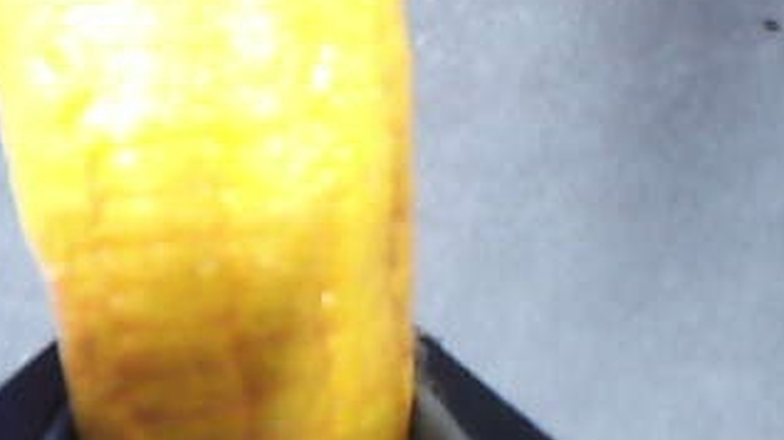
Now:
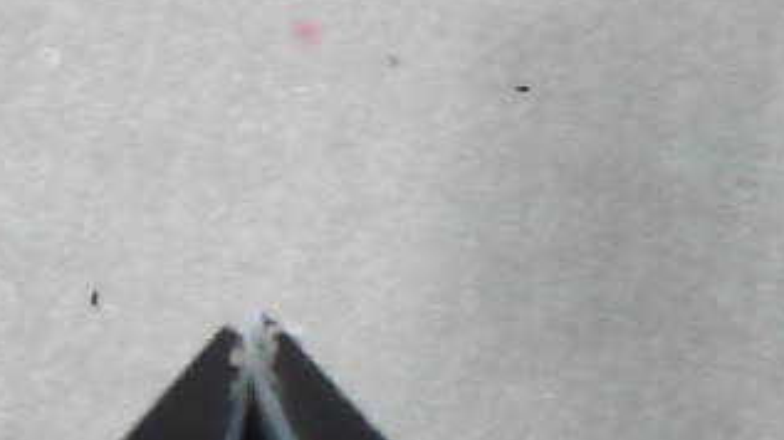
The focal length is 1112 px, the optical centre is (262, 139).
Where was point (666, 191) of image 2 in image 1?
out of view
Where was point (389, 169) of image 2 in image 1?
[594, 115]
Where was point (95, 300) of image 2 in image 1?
hidden
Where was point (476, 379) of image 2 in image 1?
[666, 361]
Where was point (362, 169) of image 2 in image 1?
[562, 114]
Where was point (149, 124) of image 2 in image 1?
hidden
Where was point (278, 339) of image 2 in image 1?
on the gripper
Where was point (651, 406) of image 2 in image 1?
out of view
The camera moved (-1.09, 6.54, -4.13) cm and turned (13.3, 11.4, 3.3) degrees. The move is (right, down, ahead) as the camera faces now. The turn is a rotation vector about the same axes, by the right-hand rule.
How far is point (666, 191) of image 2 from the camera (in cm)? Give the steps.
Same point in image 1: out of view, so can't triangulate
Depth ≈ 43.6 cm
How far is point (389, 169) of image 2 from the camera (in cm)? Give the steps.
Same point in image 1: (594, 115)
Lens distortion: small
With the camera's turn undone = (594, 115) rotated by (-13.3, -11.4, -3.3) degrees = (373, 361)
Disparity in y = 361 − 169 = 192 px
Pixels from centre = 361 − 139 = 222 px
Depth = (focal length × move down − pixels from centre × move ahead) ÷ disparity = (1112 × 6.54 − 222 × (-4.13)) ÷ 192 = (7272.48 − (-916.86)) ÷ 192 = 8189.34 ÷ 192 = 42.7 cm
